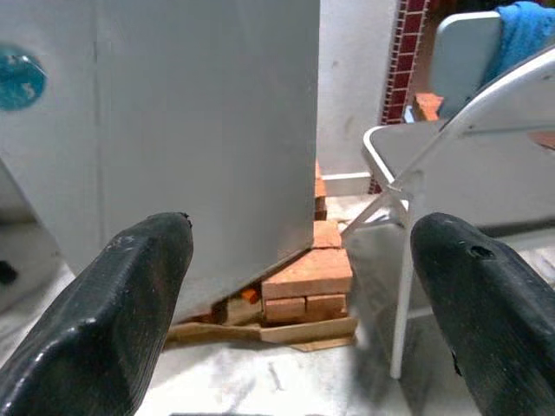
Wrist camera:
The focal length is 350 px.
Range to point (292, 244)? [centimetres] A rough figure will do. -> Looks like 80 cm.
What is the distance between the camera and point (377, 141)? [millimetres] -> Maybe 772 mm.
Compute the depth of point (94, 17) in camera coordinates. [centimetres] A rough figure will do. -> I'd say 41 cm.
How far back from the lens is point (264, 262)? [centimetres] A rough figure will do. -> Point (264, 262) sits about 80 cm away.
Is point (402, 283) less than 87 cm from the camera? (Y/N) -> Y
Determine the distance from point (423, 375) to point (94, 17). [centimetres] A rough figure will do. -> I'd say 90 cm.
